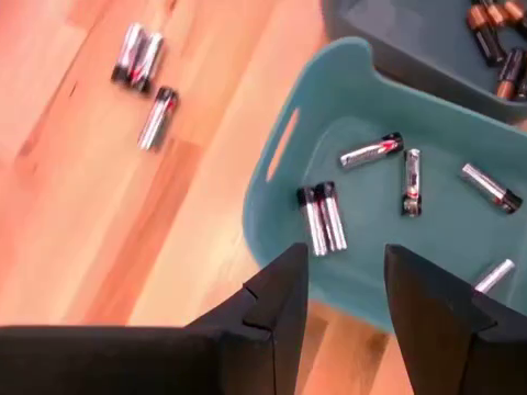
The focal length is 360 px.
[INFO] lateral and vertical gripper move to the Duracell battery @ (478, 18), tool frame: right 0.119 metres, up 0.097 metres
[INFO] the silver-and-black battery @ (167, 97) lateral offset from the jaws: left 0.122 metres
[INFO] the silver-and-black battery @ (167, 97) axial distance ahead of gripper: 0.178 metres
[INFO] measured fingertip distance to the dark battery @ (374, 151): 0.163 metres
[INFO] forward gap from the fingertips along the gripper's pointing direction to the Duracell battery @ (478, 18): 0.219 metres
